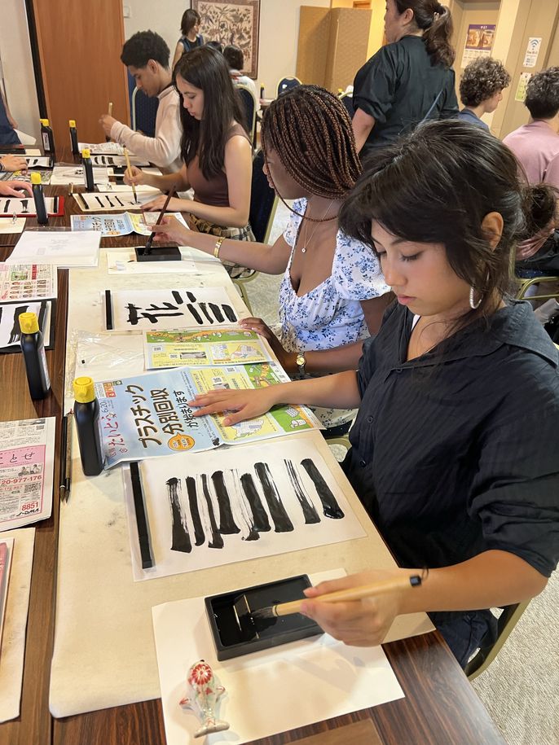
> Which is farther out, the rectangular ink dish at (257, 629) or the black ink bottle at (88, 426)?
The black ink bottle
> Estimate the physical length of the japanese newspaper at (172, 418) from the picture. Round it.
35 cm
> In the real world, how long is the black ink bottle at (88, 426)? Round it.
14 cm
